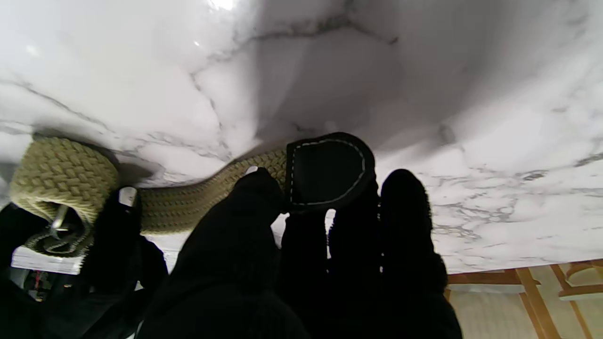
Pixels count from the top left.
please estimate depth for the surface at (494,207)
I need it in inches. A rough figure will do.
7 in.

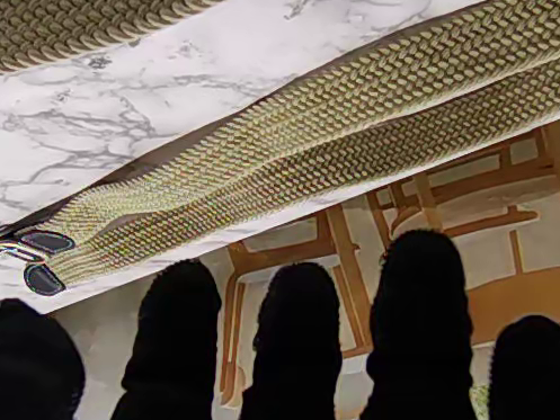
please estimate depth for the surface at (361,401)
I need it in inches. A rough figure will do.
24 in.

